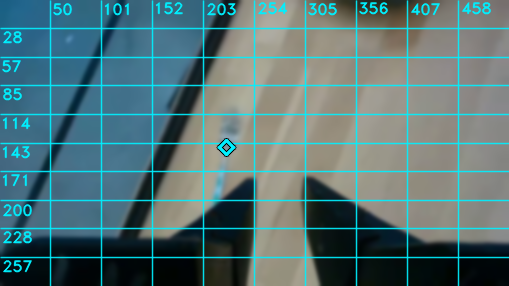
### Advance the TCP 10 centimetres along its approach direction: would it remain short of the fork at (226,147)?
Yes

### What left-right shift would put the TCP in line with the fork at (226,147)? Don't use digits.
Left by six centimetres

